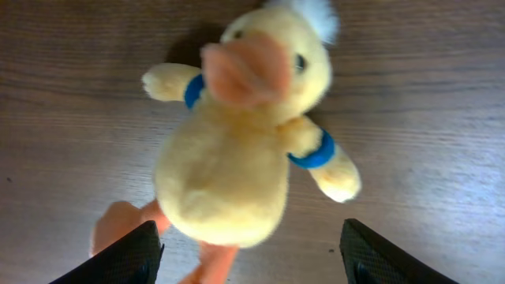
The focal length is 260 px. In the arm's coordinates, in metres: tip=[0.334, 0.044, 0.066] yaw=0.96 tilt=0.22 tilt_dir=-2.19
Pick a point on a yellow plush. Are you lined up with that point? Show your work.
Yellow plush: pixel (222, 172)
Going straight down, the gripper lands at: (256, 215)
Error right in the picture ~ -0.016 m
Error up in the picture ~ 0.016 m
Picture right, in the arm's axes = (cos(yaw), sin(yaw)) = (cos(0.96), sin(0.96)) = (0.574, 0.819)
Picture up, in the arm's axes = (-sin(yaw), cos(yaw)) = (-0.819, 0.574)
Move = error right * picture right + error up * picture up = -0.016 * (0.574, 0.819) + 0.016 * (-0.819, 0.574) = (-0.022, -0.004) m
New position = tip + move = (0.334, 0.044) + (-0.022, -0.004) = (0.312, 0.040) m
Distance to move = sqrt((-0.022)**2 + (-0.004)**2) = 0.022 m
Lined up (within 0.02 m)? 0.022 >= 0.02, so no
